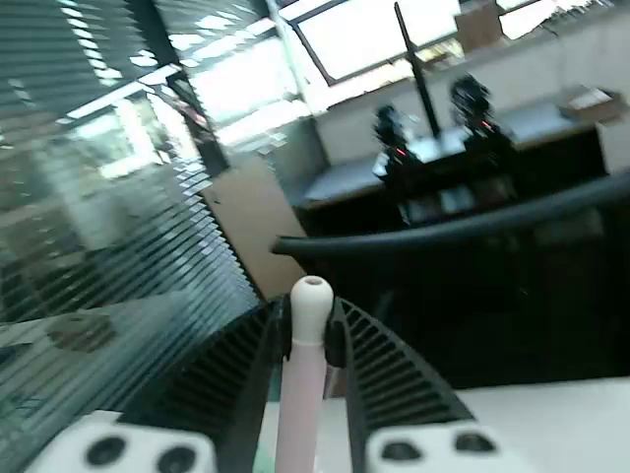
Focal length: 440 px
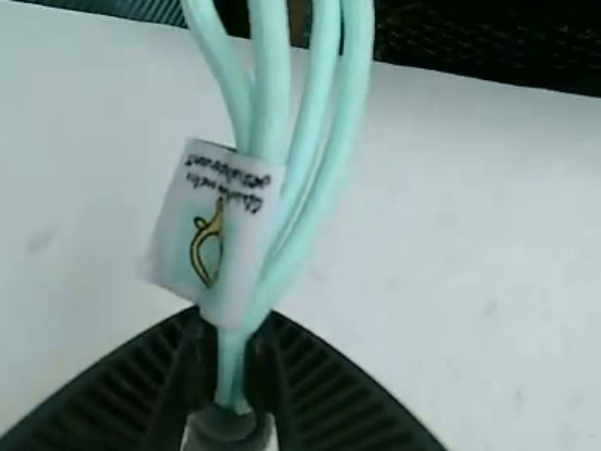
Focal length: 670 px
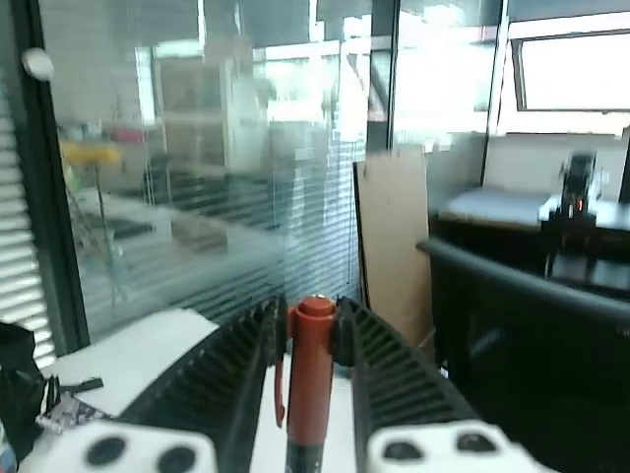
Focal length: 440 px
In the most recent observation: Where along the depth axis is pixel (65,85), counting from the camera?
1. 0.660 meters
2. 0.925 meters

1.

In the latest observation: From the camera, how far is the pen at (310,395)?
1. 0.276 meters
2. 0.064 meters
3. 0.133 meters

3.

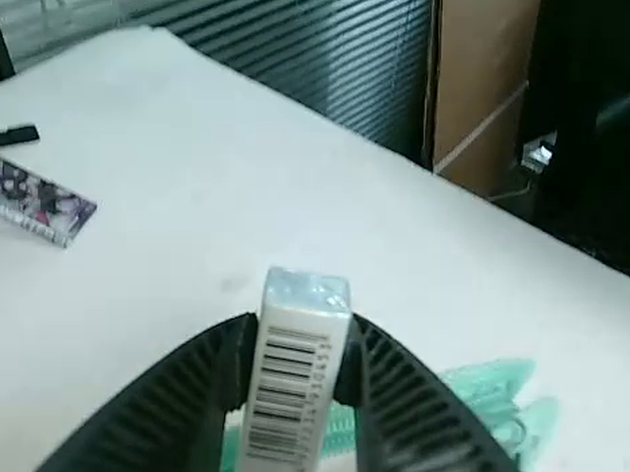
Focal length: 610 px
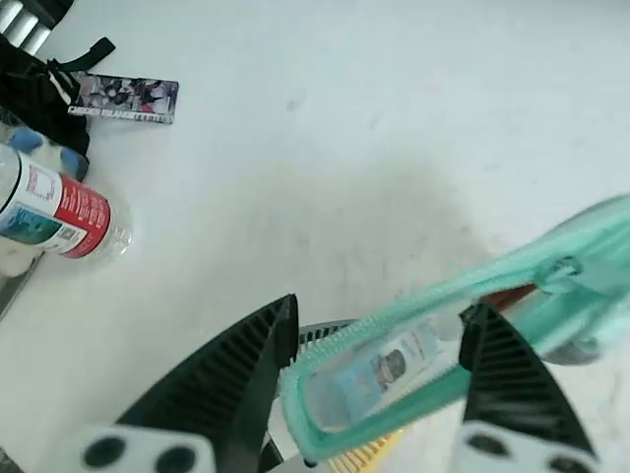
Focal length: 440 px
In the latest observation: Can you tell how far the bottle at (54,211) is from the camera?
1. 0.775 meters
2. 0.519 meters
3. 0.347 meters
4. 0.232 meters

3.

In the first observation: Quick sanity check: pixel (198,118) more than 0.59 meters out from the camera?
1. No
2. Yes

2.

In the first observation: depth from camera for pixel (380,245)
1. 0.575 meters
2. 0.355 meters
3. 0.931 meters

1.

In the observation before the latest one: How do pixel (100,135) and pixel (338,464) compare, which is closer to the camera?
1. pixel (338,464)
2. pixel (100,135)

1.

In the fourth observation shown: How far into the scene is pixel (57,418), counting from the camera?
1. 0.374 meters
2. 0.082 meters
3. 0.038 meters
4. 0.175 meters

1.

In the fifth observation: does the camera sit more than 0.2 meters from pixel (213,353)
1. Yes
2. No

2.

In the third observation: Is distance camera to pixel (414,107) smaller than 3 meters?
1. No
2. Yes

2.

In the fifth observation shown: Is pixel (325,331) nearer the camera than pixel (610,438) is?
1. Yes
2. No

1.

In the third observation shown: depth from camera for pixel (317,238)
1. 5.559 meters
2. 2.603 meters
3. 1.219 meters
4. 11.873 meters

3.

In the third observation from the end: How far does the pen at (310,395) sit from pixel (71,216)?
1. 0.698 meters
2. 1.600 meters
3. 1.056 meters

1.

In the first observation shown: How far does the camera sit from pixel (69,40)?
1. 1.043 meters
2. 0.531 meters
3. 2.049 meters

1.

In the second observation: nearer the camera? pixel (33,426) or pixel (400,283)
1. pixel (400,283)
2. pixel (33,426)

2.

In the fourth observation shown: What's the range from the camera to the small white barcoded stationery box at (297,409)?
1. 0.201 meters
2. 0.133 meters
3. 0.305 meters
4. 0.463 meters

2.

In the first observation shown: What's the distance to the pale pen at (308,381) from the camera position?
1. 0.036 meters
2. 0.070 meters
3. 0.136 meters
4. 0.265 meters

3.

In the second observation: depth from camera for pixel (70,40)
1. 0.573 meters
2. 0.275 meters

1.

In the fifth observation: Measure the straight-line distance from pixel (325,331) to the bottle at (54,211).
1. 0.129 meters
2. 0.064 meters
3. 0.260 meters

3.

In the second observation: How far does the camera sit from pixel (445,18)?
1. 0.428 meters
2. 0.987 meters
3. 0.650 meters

3.

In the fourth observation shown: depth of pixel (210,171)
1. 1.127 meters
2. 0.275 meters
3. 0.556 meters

3.

